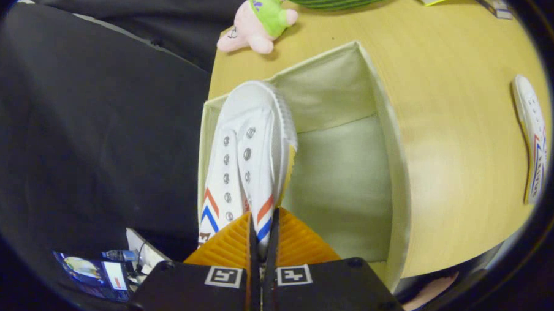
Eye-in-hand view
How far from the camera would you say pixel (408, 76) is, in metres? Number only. 0.249
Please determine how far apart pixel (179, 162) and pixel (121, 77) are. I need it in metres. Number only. 0.523
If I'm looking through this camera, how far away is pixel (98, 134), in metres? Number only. 0.536
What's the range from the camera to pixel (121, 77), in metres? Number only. 0.531
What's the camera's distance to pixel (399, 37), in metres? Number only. 0.255
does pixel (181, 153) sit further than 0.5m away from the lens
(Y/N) Y
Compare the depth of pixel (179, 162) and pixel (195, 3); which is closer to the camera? pixel (195, 3)
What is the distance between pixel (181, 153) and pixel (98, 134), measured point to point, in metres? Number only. 0.414
